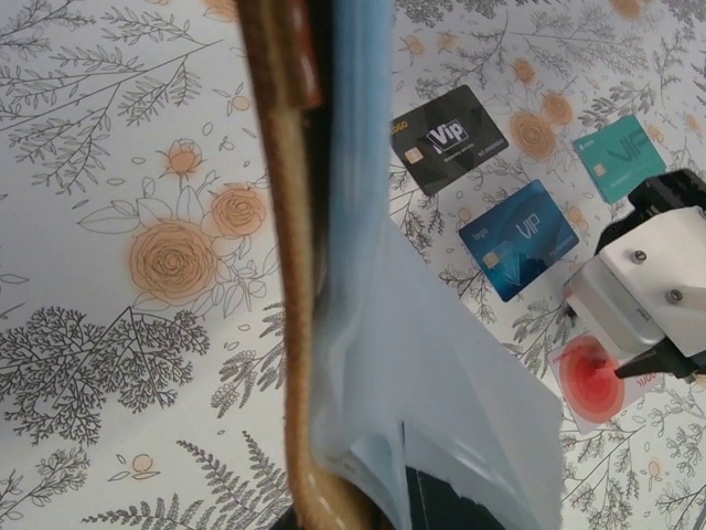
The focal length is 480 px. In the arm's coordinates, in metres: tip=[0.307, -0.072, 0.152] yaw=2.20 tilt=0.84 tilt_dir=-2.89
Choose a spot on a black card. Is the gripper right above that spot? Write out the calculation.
Black card: at (448, 137)
Spot straight below the gripper: (273, 430)
Error right in the picture ≈ 0.102 m
Error up in the picture ≈ 0.183 m
Picture right, in the arm's axes = (cos(yaw), sin(yaw)) = (cos(2.20), sin(2.20)) = (-0.589, 0.808)
Picture up, in the arm's axes = (-sin(yaw), cos(yaw)) = (-0.808, -0.589)
Move = error right × picture right + error up × picture up = 0.102 × (-0.589, 0.808) + 0.183 × (-0.808, -0.589) = (-0.208, -0.025) m
Target = tip + move = (0.307, -0.072) + (-0.208, -0.025) = (0.099, -0.097) m
Distance to move = √((-0.208)² + (-0.025)²) = 0.209 m
Lined up (within 0.02 m)? 0.209 ≥ 0.02, so no
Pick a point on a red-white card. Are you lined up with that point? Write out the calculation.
Red-white card: at (600, 394)
Spot straight below the gripper: (273, 430)
Error right in the picture ≈ 0.206 m
Error up in the picture ≈ 0.020 m
Picture right, in the arm's axes = (cos(yaw), sin(yaw)) = (cos(2.20), sin(2.20)) = (-0.589, 0.808)
Picture up, in the arm's axes = (-sin(yaw), cos(yaw)) = (-0.808, -0.589)
Move = error right × picture right + error up × picture up = 0.206 × (-0.589, 0.808) + 0.020 × (-0.808, -0.589) = (-0.137, 0.155) m
Target = tip + move = (0.307, -0.072) + (-0.137, 0.155) = (0.170, 0.083) m
Distance to move = √((-0.137)² + 0.155²) = 0.207 m
Lined up (within 0.02 m)? 0.207 ≥ 0.02, so no
